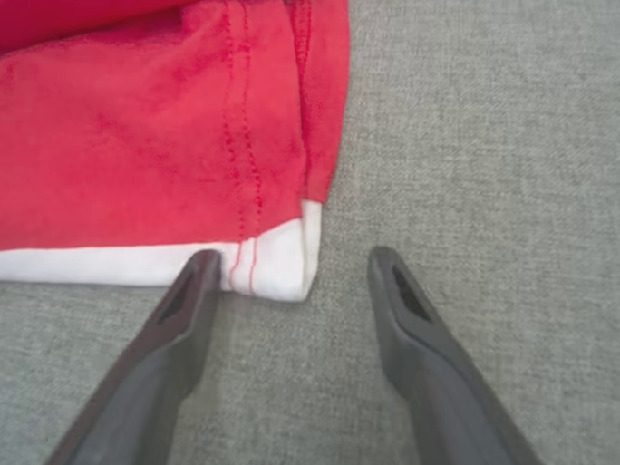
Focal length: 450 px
Operator: Give the depth of the spot at (410, 343) relative to the camera. A rough figure will do. Tell me briefly.
Robot: Roughly 8 cm from the viewpoint.
Operator: Would you say the garment at (1, 115) sits under 20 cm away from the camera?
Robot: yes
Operator: In this picture, how far from the camera is the spot at (353, 308)? A rough figure will do. Answer in a sentence.
Robot: It's roughly 10 cm from the lens.
Operator: Let me know the depth of the spot at (547, 79). A rough figure will do. Tell me briefly.
Robot: Roughly 12 cm.
Operator: Next: the spot at (220, 415) or the spot at (227, 142), which is closer to the camera? Answer in a sentence.
Robot: The spot at (220, 415) is nearer the lens.
